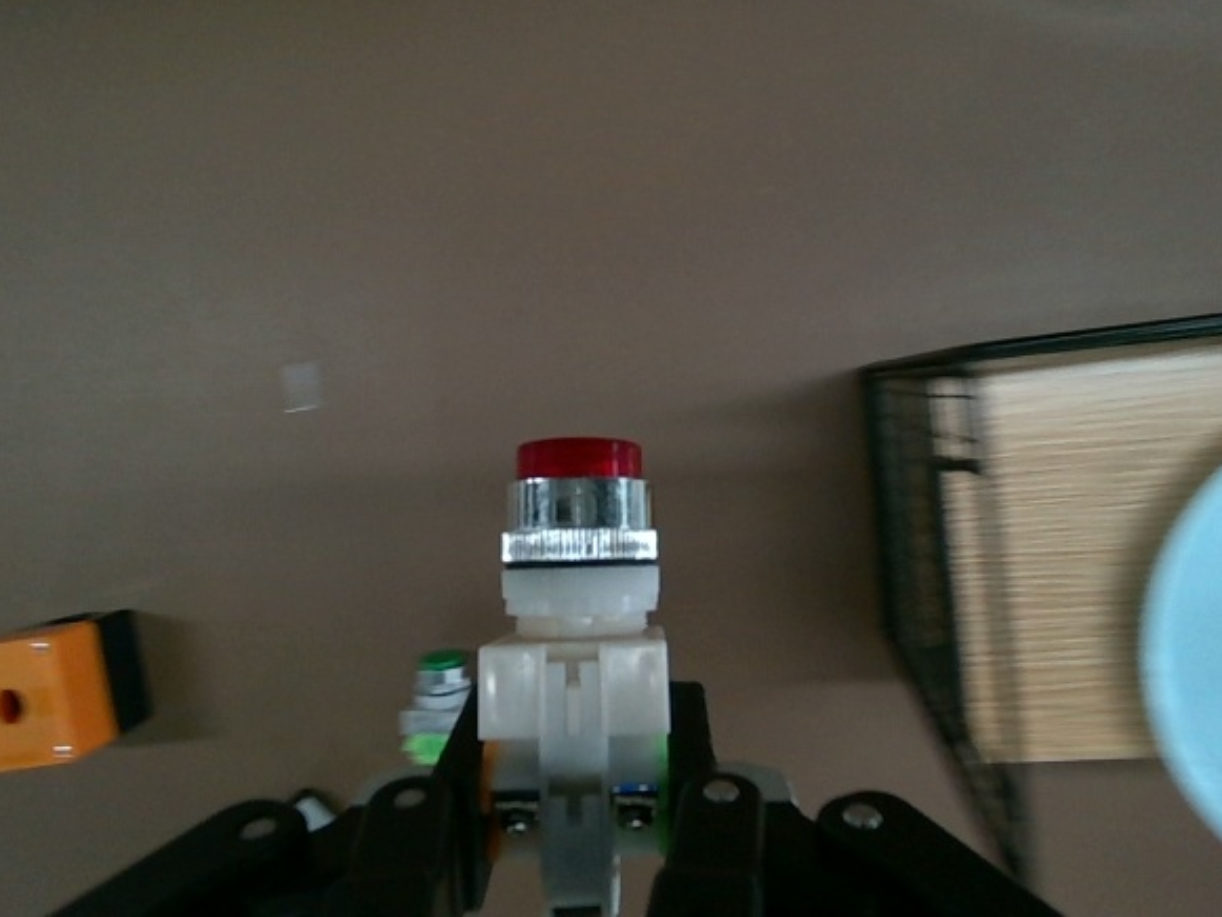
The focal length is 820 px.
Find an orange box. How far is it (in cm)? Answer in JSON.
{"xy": [43, 688], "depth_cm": 47.9}
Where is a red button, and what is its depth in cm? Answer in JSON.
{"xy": [579, 541], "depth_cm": 13.9}
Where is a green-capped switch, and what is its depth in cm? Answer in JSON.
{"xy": [434, 703], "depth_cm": 48.4}
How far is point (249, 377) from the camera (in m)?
0.518
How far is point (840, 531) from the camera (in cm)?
46.5
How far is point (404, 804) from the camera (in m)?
0.115
